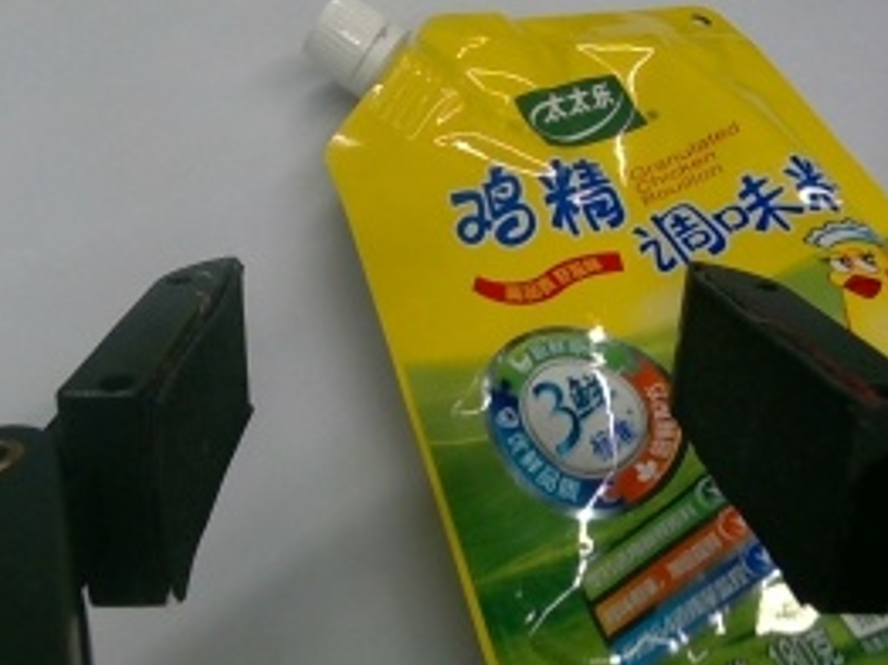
What's the distance to the white cap located at [350, 39] from the camera position?
Options: 39.7 centimetres | 18.5 centimetres | 8.7 centimetres
18.5 centimetres
Looking at the white cap located at [350, 39], how wide is it?
Options: 2.2 centimetres | 7.1 centimetres | 3.9 centimetres
2.2 centimetres
Range to the pouch located at [621, 205]?
Options: 18.7 centimetres | 11.5 centimetres | 30.6 centimetres | 49.9 centimetres
18.7 centimetres
